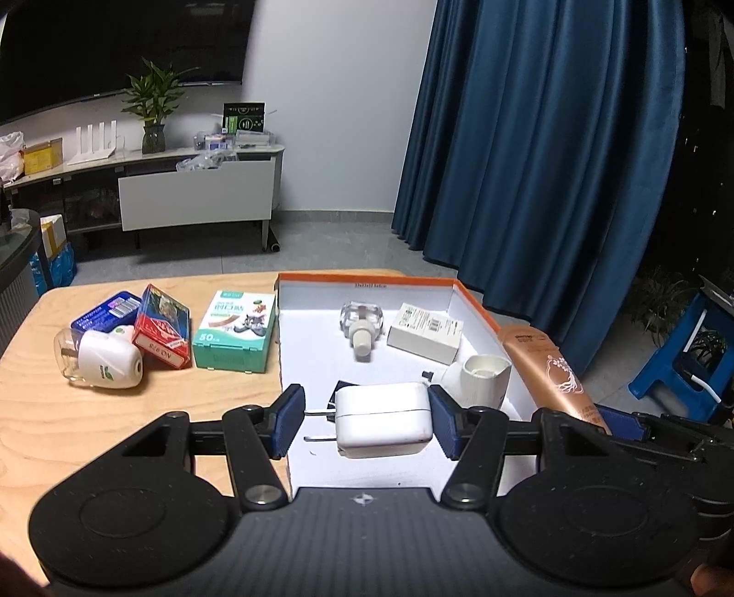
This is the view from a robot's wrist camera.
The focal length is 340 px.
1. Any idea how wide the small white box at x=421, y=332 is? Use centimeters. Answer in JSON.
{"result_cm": 7.3}
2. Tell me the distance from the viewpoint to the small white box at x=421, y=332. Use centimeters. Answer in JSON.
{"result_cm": 35.5}
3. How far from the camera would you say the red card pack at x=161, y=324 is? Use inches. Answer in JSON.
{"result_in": 11.3}
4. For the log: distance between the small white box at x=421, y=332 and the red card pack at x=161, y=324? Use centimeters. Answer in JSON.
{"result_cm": 26.3}
